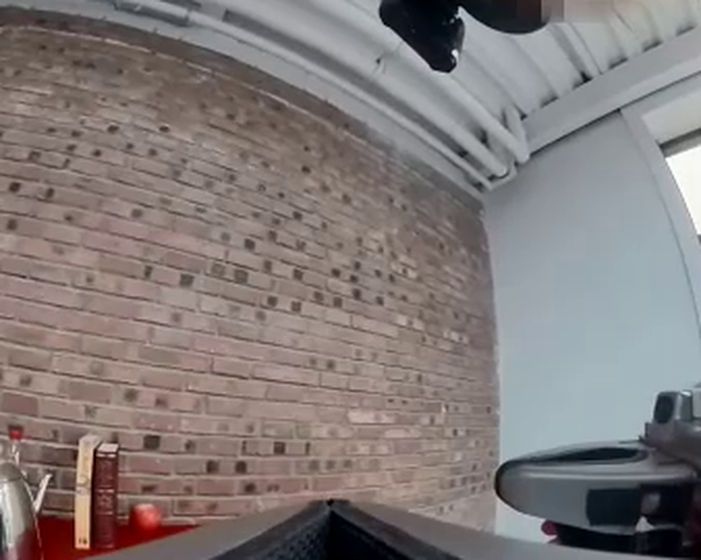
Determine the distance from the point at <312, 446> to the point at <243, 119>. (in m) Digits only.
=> 1.245
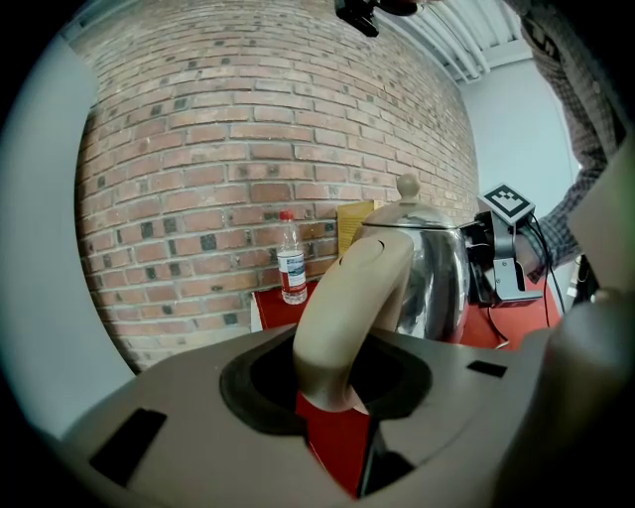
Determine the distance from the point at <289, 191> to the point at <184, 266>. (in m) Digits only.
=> 0.351
